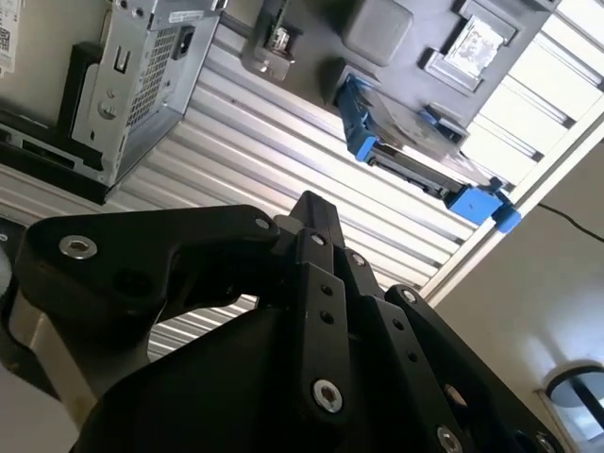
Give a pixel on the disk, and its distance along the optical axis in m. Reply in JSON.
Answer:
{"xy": [413, 171], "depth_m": 0.223}

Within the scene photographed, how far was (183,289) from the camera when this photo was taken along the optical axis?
8.9 centimetres

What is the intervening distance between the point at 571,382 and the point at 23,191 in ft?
7.98

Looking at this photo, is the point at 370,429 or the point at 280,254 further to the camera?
the point at 280,254

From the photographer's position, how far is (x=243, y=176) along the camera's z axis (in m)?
0.39

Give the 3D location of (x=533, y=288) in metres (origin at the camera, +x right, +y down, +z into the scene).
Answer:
(0.976, 0.262, 1.554)

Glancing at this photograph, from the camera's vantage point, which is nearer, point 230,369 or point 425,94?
point 230,369

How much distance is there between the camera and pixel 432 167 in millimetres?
222

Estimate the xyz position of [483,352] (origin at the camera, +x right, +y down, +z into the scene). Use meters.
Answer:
(0.881, 0.612, 1.791)

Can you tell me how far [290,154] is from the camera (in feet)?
1.24

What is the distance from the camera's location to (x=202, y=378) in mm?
64

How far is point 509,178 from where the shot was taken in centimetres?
39.3

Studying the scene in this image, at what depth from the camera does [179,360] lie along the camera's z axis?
2.58 inches

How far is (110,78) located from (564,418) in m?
2.75

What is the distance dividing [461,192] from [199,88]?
0.819 ft

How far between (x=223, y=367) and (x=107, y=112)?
0.17 metres

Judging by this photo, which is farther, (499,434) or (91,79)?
(91,79)

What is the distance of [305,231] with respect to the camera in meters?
0.11
